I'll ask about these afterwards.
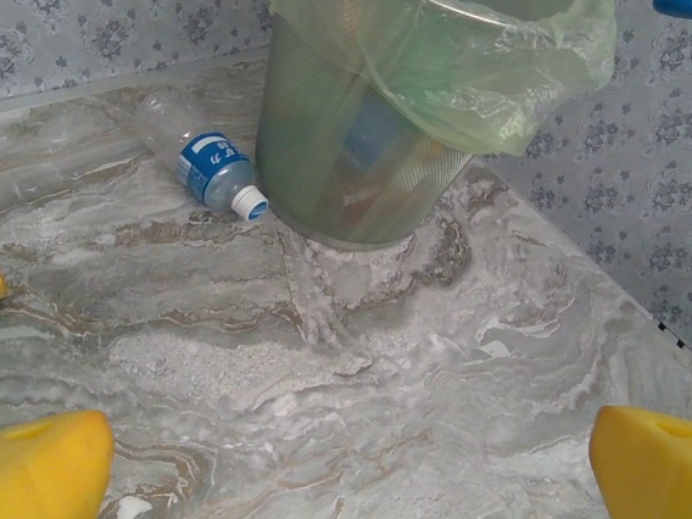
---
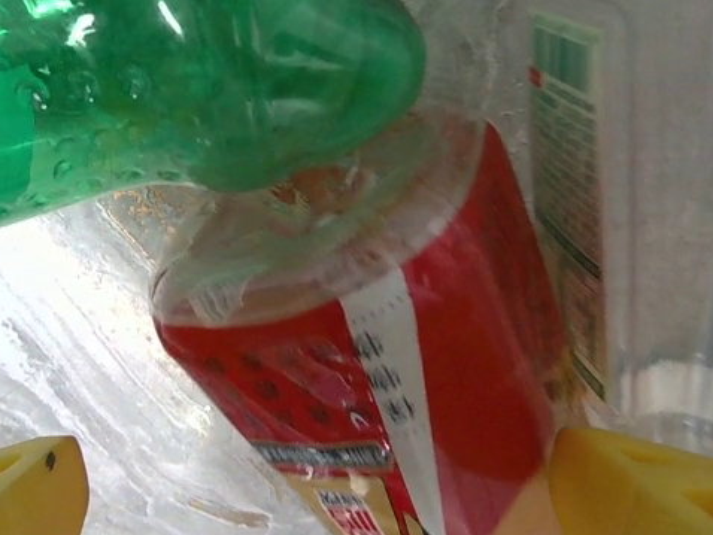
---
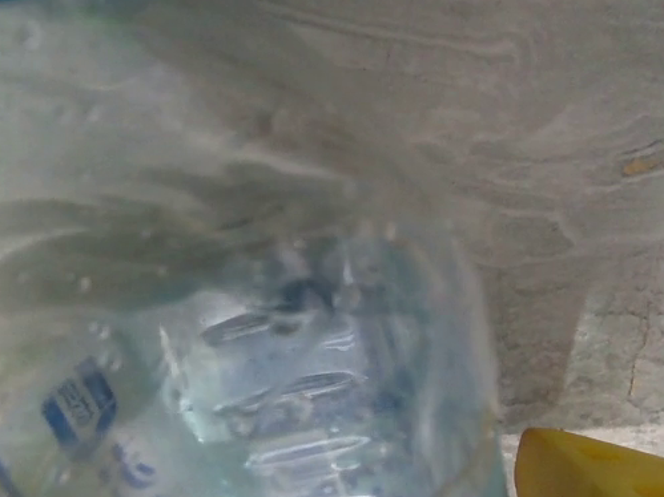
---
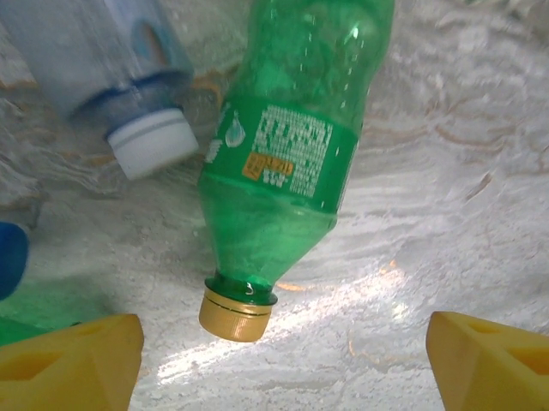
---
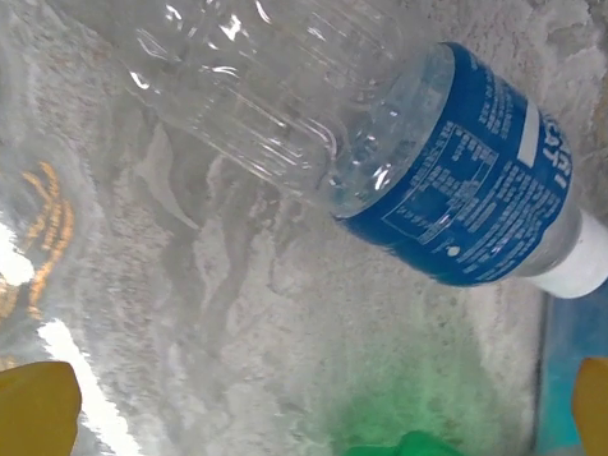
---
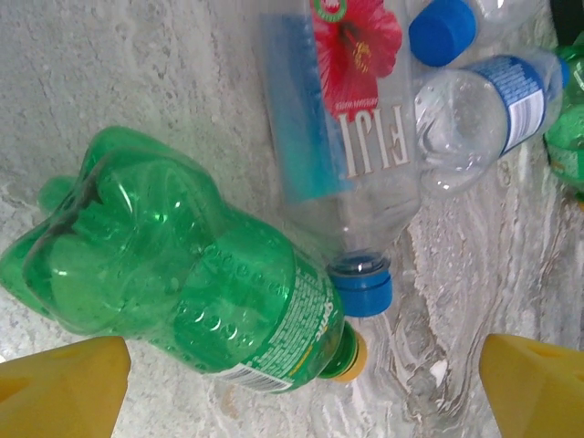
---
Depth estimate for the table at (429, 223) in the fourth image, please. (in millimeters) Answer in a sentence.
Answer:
The camera is 206 millimetres from the table at (429, 223) in the fourth image.
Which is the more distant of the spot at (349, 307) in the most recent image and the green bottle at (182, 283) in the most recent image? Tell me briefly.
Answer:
Probably the spot at (349, 307) in the most recent image.
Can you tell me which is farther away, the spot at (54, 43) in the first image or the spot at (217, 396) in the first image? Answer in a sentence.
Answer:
The farther one is the spot at (54, 43) in the first image.
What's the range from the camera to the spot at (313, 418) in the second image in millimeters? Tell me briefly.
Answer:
Looks like 84 millimetres.
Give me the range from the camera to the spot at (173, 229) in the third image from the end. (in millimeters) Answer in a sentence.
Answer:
I'd say 169 millimetres.
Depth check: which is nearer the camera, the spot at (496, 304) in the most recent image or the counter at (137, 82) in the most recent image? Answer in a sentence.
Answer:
I'd say the counter at (137, 82) in the most recent image.
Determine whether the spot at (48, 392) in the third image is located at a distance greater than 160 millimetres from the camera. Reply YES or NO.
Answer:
NO
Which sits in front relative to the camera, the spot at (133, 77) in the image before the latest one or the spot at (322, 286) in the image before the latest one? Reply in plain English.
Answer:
The spot at (133, 77) in the image before the latest one, by the look of it.
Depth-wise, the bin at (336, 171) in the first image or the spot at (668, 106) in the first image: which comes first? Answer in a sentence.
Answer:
The bin at (336, 171) in the first image is in front.
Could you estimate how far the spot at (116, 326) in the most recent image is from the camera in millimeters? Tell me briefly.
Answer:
About 95 millimetres.
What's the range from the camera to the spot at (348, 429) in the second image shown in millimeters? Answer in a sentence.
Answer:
I'd estimate 84 millimetres.
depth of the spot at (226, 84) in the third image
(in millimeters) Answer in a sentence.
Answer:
It's about 73 millimetres away.
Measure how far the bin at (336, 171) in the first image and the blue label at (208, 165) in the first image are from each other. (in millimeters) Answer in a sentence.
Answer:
It comes to 126 millimetres.
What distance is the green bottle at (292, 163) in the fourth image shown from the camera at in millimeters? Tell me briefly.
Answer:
118 millimetres.
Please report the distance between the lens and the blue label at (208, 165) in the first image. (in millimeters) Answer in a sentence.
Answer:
The depth is 455 millimetres.
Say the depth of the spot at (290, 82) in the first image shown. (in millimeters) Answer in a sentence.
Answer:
The spot at (290, 82) in the first image shown sits about 405 millimetres away.
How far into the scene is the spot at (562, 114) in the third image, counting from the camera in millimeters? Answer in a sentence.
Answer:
The depth is 76 millimetres.
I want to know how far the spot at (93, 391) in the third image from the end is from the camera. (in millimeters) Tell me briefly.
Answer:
Looks like 72 millimetres.
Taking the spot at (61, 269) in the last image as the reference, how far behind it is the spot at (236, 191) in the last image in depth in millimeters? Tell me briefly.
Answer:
86 millimetres behind.
